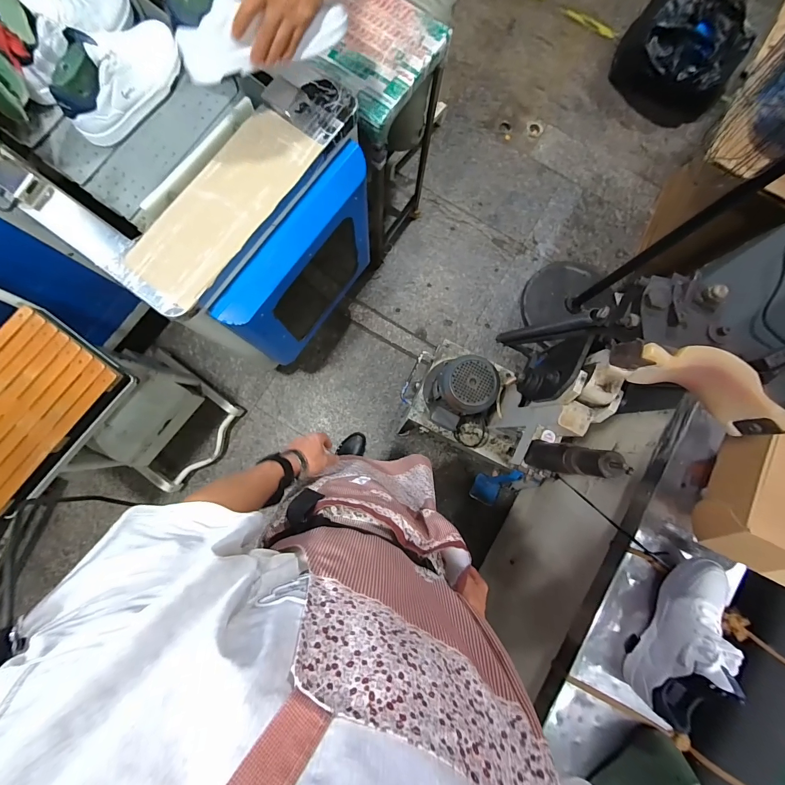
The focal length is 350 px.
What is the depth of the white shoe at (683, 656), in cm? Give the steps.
Edge pixels: (684, 560), (684, 734)
True size across the view ≈ 31.4 cm
Apparent size = 734 − 560 = 174 px
Distance from the camera = focal length × true size ÷ apparent size = 350 × 31.4 ÷ 174 = 63.2 cm
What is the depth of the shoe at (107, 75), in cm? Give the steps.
Edge pixels: (50, 82), (176, 81)
True size across the view ≈ 24.7 cm
Apparent size = √((176 − 50)² + (82 − 81)²) = 126 px
Distance from the camera = focal length × true size ÷ apparent size = 350 × 24.7 ÷ 126 = 68.6 cm
